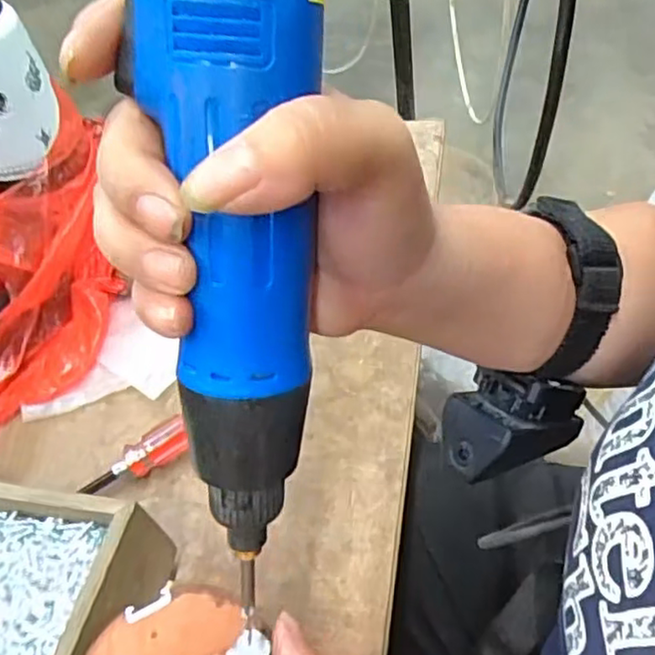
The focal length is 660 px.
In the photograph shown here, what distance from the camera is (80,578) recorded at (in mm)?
339

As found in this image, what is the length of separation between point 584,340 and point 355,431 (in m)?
0.205

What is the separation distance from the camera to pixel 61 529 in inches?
14.05

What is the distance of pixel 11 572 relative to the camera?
1.152 ft

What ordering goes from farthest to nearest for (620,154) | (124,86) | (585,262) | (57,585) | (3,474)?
(620,154) → (3,474) → (57,585) → (585,262) → (124,86)

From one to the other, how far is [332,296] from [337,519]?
229mm

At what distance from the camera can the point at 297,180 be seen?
5.90 inches

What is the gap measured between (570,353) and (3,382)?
391 millimetres

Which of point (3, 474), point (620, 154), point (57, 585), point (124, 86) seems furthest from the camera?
point (620, 154)

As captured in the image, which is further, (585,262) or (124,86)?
(585,262)

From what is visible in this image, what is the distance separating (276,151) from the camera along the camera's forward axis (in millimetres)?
147

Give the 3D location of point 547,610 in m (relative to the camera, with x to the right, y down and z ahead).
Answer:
(0.113, 0.143, 0.333)

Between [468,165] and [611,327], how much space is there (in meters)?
1.410

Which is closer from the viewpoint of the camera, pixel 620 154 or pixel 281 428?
pixel 281 428

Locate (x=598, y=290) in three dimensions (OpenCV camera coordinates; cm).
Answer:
(10.3, -1.4, 24.2)

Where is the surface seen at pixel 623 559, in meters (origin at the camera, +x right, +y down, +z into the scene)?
(0.088, 0.068, 0.191)

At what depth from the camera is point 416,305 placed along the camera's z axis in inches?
8.26

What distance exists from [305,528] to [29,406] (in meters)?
0.213

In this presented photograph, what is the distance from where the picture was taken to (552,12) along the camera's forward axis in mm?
1072

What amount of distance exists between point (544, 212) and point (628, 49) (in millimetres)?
1976

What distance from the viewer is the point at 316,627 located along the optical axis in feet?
1.191

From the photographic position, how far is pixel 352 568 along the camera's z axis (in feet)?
1.239

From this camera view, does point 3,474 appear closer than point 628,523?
No
